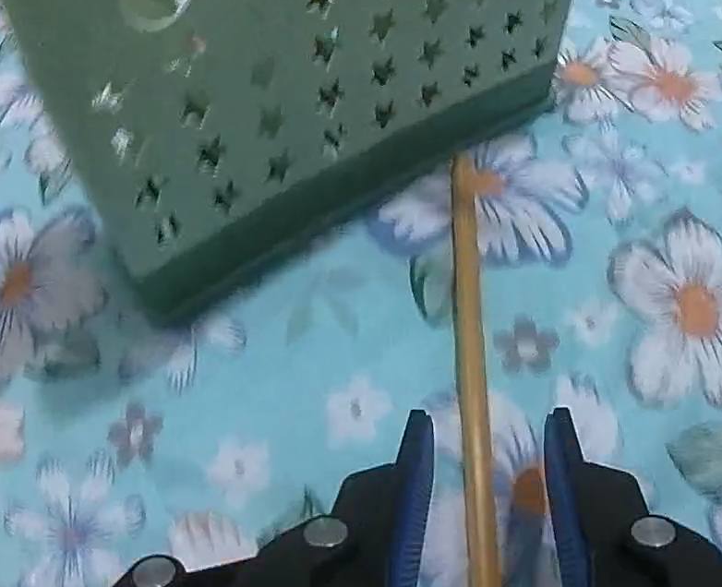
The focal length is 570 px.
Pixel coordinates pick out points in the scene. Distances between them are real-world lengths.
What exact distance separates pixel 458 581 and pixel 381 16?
0.477 feet

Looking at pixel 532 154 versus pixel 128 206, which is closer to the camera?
pixel 128 206

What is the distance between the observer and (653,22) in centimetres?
25.4

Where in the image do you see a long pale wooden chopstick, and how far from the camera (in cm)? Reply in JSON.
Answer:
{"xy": [478, 403], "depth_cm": 14.6}

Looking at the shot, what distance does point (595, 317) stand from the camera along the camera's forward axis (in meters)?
0.161

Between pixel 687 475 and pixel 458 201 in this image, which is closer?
pixel 687 475

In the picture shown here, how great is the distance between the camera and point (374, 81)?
16.0 cm

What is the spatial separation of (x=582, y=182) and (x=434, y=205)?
0.057 meters

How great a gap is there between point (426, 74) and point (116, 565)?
0.553ft

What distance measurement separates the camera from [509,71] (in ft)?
0.633

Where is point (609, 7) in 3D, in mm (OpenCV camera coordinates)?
(127, -157, 257)

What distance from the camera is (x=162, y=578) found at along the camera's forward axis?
0.073m

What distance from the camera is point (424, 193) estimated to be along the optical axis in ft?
0.612

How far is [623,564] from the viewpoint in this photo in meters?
0.063

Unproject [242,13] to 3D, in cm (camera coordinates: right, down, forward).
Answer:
(-3.0, -6.3, 11.7)

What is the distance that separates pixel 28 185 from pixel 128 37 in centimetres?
13.3

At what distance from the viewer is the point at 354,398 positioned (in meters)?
0.151

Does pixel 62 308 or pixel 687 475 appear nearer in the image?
pixel 687 475
